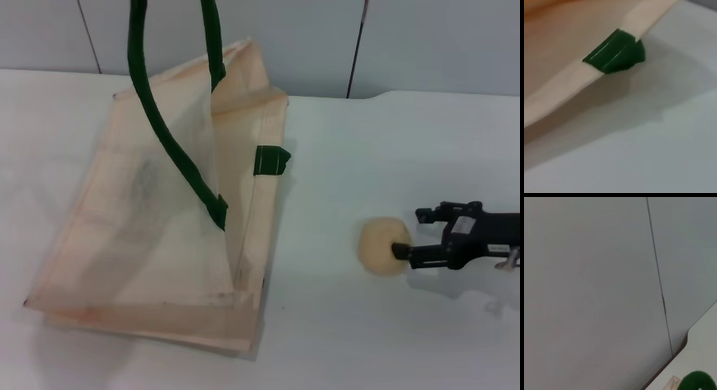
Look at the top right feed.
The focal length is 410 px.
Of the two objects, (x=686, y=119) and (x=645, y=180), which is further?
(x=686, y=119)

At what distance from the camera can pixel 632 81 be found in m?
0.37

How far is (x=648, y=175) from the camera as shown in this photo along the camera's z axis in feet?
0.91

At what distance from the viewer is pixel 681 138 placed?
30.4 centimetres

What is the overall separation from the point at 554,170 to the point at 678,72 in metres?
0.15

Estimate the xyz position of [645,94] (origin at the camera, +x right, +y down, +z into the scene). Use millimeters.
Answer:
(22, -2, 353)

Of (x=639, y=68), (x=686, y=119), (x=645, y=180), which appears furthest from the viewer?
(x=639, y=68)

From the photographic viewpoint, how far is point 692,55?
39.8 cm

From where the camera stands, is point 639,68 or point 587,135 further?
point 639,68

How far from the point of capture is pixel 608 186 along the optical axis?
0.27 meters

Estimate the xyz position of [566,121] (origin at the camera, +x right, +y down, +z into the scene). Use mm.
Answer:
(-44, 21, 334)

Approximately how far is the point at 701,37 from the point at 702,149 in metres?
0.17

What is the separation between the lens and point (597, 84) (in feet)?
1.22

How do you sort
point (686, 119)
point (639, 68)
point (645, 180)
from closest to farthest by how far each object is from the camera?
point (645, 180) < point (686, 119) < point (639, 68)

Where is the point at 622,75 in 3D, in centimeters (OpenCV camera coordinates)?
(0.2, -2.0, 38.1)

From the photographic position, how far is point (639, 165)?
0.938 ft

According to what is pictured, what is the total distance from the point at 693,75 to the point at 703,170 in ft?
0.38

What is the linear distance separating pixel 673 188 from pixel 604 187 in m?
0.04

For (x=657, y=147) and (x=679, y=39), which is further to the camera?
(x=679, y=39)

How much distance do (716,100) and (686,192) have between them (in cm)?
10.0

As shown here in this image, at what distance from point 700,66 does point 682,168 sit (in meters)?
0.13

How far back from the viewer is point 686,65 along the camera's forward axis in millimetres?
385

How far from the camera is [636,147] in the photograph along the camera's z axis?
0.985 ft
